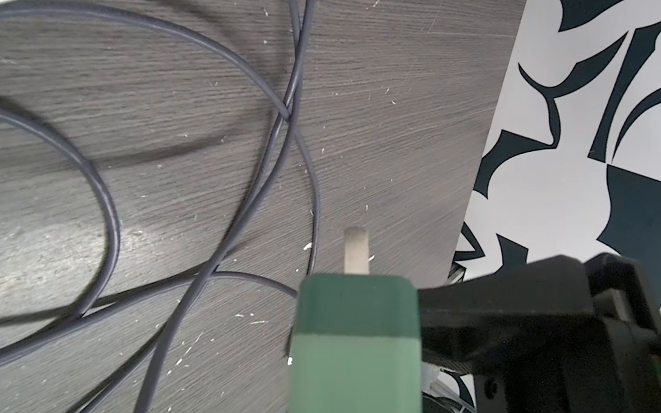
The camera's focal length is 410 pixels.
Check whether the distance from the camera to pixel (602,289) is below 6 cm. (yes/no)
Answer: No.
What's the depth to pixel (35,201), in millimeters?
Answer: Around 183 mm.
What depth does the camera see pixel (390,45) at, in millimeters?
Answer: Around 342 mm.
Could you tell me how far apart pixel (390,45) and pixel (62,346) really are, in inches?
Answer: Around 11.9 in.
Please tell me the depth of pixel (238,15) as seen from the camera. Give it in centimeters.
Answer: Around 22.7 cm.
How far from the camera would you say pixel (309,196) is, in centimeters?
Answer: Around 33.1 cm.
